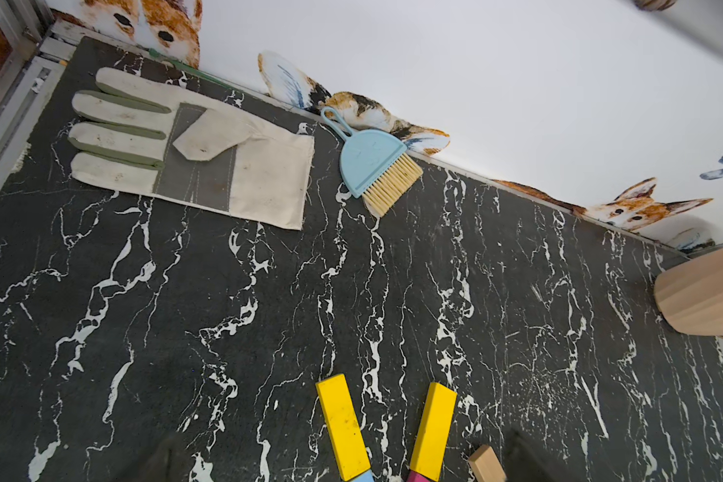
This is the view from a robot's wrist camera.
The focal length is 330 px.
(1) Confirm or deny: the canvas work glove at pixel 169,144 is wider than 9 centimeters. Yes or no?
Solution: yes
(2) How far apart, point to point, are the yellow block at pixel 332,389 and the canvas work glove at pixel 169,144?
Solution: 30.5 centimeters
